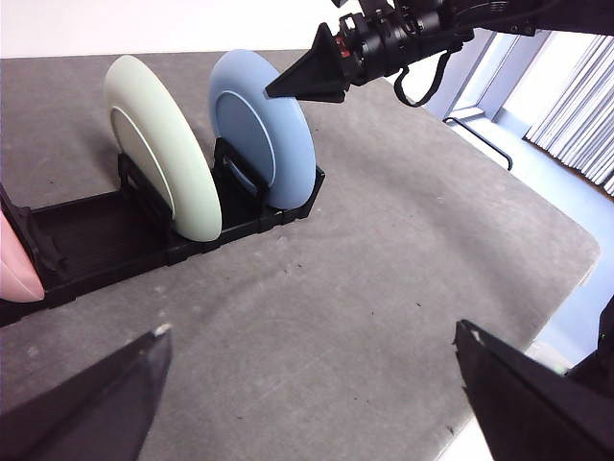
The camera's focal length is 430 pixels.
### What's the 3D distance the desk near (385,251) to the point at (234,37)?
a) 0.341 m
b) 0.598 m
b

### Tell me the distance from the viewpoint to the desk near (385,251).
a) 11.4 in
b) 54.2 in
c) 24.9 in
c

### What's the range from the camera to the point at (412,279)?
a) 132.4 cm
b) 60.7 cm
b

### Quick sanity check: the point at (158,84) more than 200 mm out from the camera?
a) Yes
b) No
a

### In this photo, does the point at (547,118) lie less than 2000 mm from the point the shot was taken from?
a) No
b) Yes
a

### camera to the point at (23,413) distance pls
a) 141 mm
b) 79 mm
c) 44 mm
b

